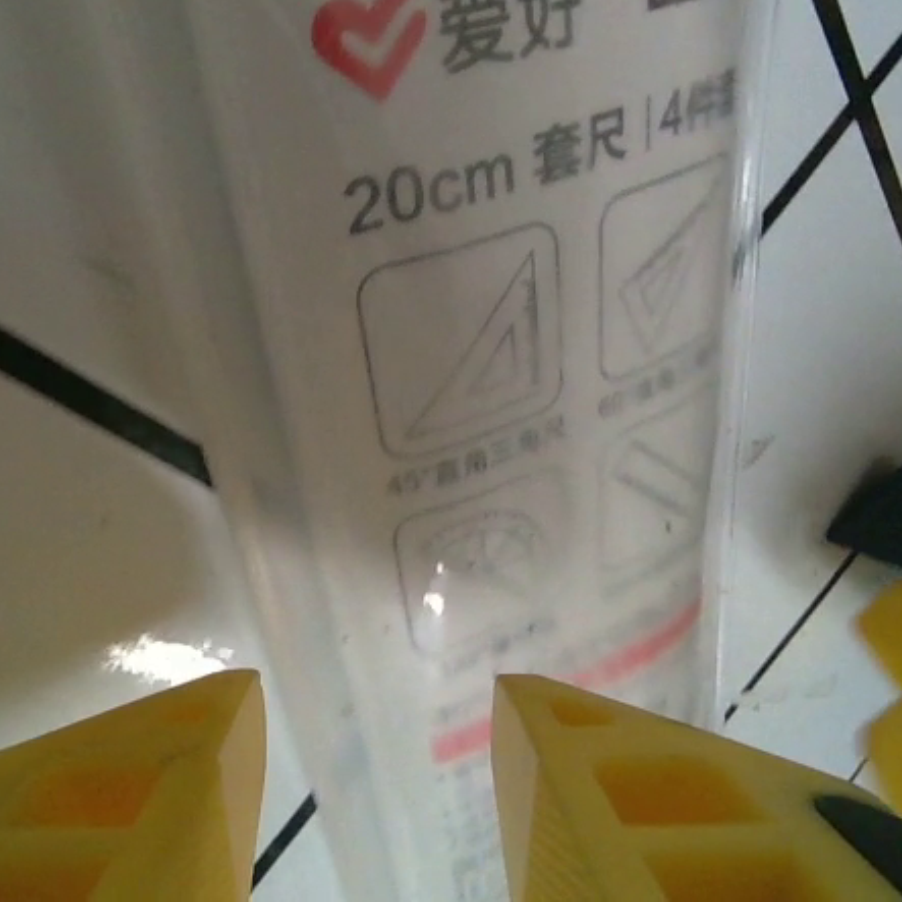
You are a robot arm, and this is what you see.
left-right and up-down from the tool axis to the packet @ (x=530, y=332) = 21 mm right and 35 mm up
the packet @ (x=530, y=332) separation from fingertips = 52 mm
